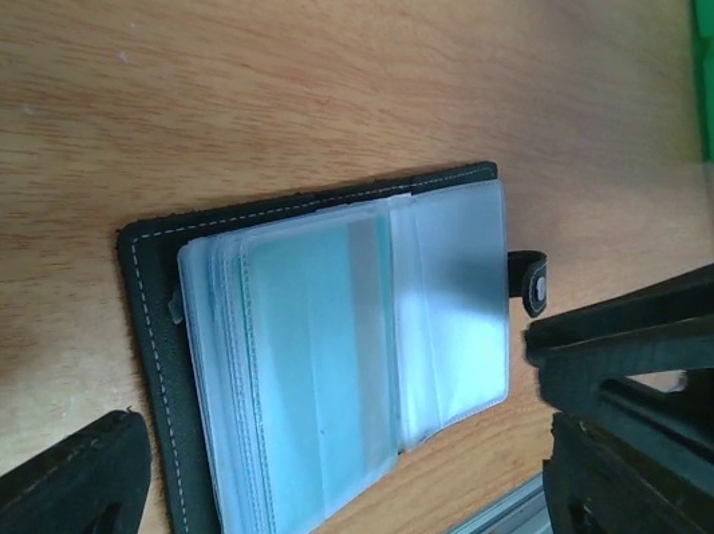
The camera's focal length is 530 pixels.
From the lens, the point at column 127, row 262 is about 4.7in away.
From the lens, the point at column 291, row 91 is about 5.8in away.
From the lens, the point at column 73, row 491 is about 2.7in away.
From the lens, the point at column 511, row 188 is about 9.3in away.
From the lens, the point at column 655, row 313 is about 6.9in away.
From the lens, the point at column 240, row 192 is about 5.5in away.
